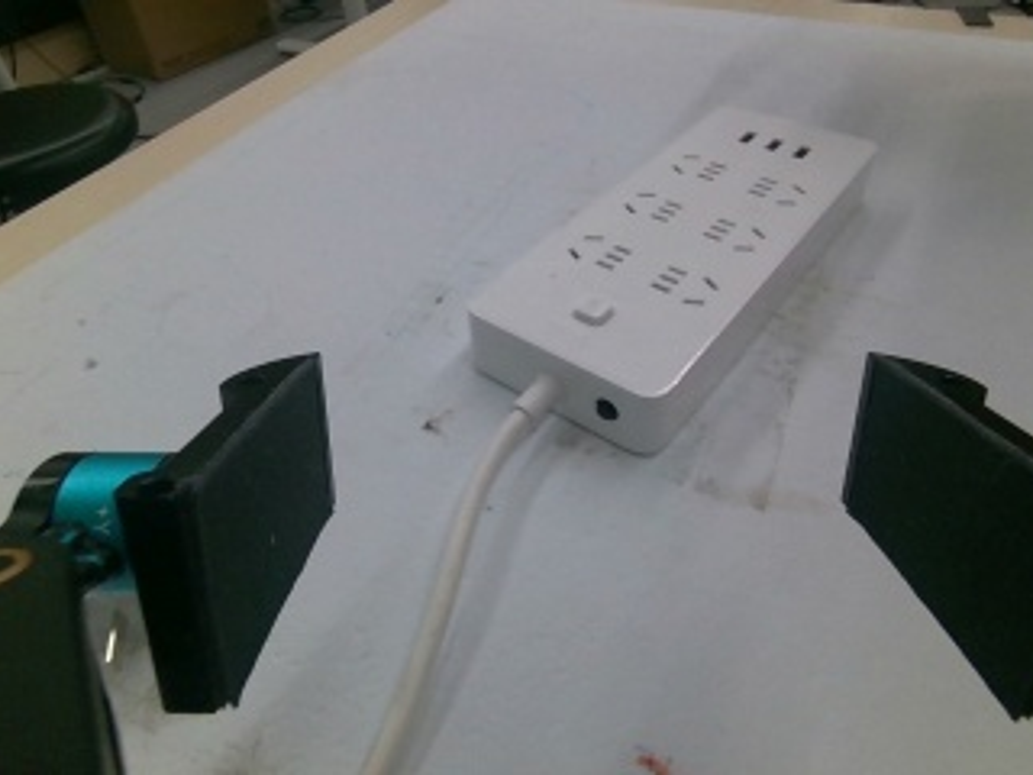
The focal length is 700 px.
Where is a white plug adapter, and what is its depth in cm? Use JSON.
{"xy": [627, 311], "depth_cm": 25.8}
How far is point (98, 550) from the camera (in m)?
0.075
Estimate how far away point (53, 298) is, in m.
0.330
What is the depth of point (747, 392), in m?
0.267
